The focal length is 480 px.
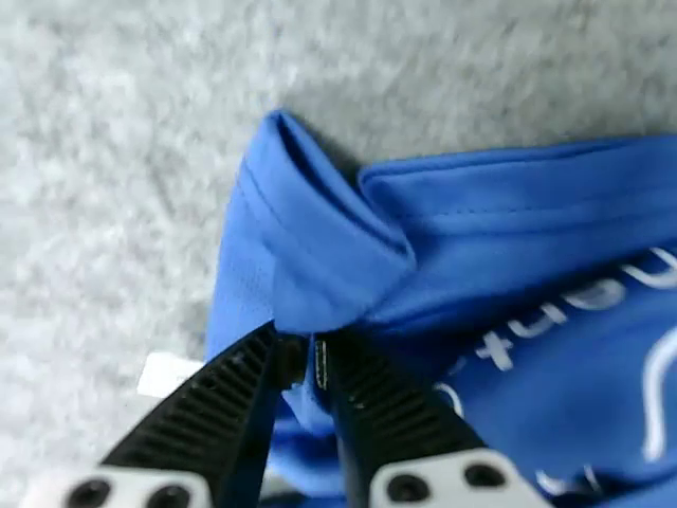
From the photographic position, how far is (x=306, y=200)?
110 millimetres

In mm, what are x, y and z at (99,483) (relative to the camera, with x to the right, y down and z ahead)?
(-34, 35, 73)

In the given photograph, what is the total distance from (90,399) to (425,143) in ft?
0.44

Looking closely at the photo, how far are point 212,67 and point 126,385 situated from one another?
106mm

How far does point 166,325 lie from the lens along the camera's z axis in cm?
14.0

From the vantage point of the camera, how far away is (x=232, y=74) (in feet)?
0.33

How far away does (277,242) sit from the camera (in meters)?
0.12

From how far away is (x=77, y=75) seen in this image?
10.1 cm

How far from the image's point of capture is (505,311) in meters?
0.12

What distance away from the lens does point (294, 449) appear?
14.2 cm

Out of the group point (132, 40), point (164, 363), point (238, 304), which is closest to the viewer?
point (132, 40)

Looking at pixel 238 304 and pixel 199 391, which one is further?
pixel 238 304

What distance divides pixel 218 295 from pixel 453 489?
78 millimetres

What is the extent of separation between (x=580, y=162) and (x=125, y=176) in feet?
0.34

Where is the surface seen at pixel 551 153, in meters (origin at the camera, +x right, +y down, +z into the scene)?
(0.049, -0.020, 0.104)

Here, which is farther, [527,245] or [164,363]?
[164,363]

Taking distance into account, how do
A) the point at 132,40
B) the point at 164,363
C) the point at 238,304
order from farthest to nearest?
the point at 164,363 > the point at 238,304 > the point at 132,40

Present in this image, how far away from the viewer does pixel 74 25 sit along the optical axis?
0.10 metres

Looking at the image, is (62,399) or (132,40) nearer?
(132,40)

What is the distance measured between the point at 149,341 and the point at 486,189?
0.339 feet

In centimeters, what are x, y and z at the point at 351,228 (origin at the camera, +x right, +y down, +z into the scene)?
(0.6, -0.5, 11.2)

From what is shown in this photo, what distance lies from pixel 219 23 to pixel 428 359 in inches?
3.76

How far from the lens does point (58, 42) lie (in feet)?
0.32
